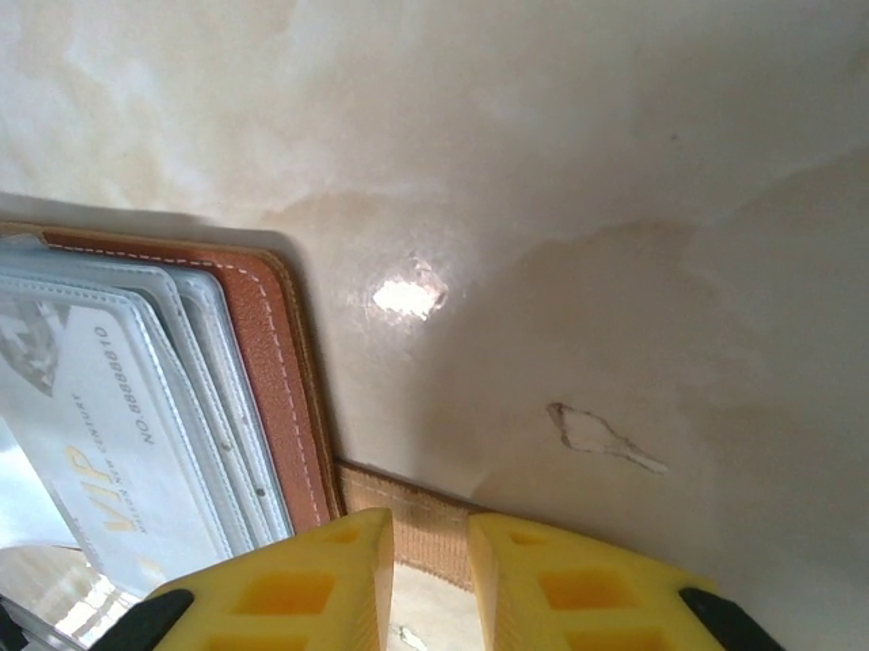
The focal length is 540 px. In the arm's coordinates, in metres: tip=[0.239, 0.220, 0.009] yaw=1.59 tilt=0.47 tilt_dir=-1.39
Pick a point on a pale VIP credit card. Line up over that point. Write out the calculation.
Pale VIP credit card: pixel (86, 400)
Spot straight below the gripper: (441, 527)
Gap right in the picture ≈ -0.068 m
Gap up in the picture ≈ 0.016 m
Picture right, in the arm's axes = (cos(yaw), sin(yaw)) = (cos(1.59), sin(1.59)) = (-0.019, 1.000)
Picture up, in the arm's axes = (-sin(yaw), cos(yaw)) = (-1.000, -0.019)
Move = gap right × picture right + gap up × picture up = -0.068 × (-0.019, 1.000) + 0.016 × (-1.000, -0.019) = (-0.015, -0.068) m
New position = tip + move = (0.239, 0.220) + (-0.015, -0.068) = (0.224, 0.152) m
Length of the move = √((-0.015)² + (-0.068)²) = 0.070 m
Lined up already (within 0.02 m)? 0.070 ≥ 0.02, so no
